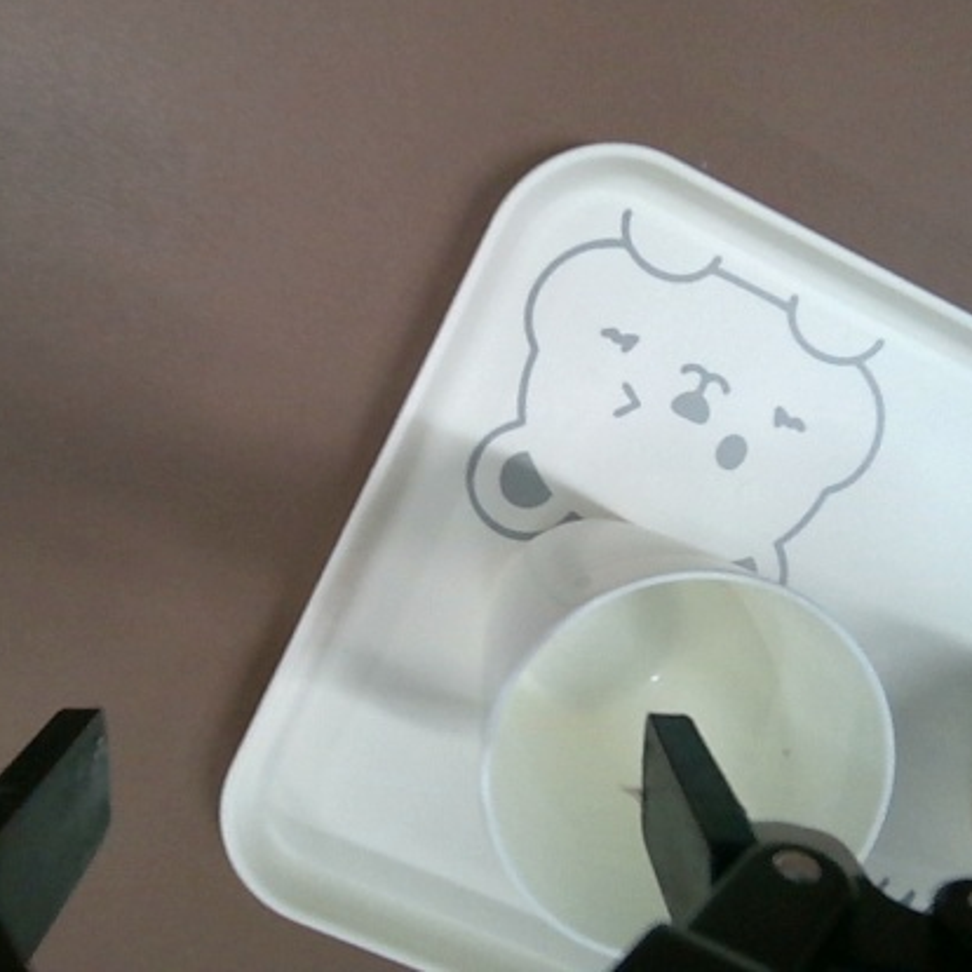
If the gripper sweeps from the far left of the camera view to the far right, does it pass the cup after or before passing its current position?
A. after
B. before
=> A. after
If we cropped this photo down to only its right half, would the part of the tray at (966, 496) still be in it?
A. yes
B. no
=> A. yes
